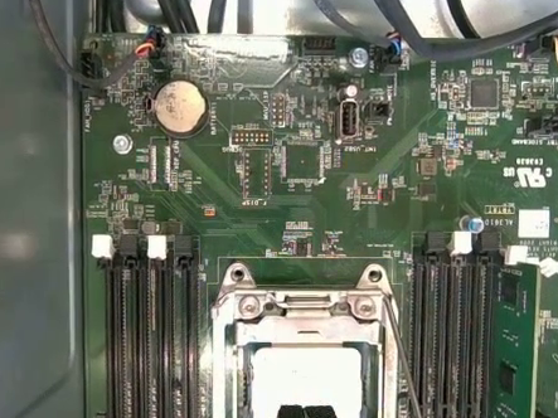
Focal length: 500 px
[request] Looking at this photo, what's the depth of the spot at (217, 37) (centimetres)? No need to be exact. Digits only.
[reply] 20
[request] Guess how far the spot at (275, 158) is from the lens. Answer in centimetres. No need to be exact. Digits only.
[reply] 21
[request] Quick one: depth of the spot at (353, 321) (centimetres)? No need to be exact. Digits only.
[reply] 20
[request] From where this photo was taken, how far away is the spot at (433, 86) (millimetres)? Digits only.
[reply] 207
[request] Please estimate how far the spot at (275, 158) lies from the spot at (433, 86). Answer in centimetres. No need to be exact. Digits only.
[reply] 7
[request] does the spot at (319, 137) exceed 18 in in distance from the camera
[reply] no
